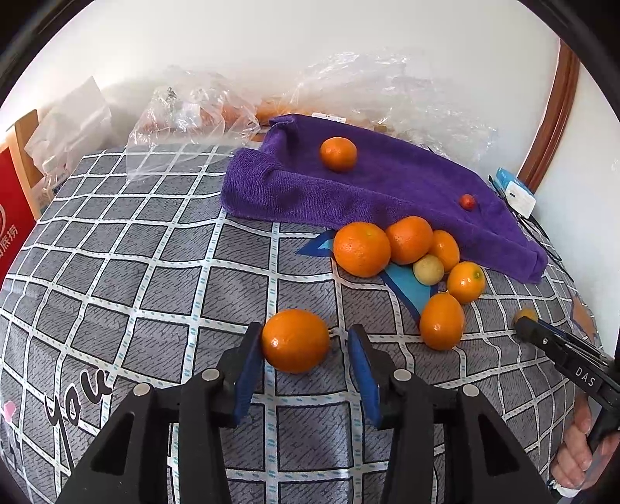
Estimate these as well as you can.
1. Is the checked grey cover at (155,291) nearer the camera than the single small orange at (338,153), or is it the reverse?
checked grey cover
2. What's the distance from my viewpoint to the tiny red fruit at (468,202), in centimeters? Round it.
26
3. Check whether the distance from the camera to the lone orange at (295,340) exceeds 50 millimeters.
yes
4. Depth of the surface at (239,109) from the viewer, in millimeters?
249
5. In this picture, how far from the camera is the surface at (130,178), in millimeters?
190
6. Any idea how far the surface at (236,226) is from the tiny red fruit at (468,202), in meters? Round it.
0.29
